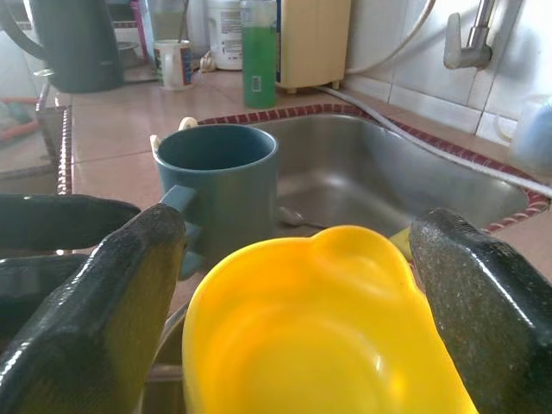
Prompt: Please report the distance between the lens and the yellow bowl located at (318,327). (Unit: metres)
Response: I'd estimate 0.173 m.

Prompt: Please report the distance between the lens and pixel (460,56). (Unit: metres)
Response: I'd estimate 0.470 m.

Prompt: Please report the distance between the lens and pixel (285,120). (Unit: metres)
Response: I'd estimate 0.629 m.

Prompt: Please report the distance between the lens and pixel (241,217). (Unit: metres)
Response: I'd estimate 0.222 m.

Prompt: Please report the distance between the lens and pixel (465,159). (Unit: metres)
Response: I'd estimate 0.460 m.

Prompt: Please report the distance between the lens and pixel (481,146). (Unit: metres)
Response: I'd estimate 0.497 m.

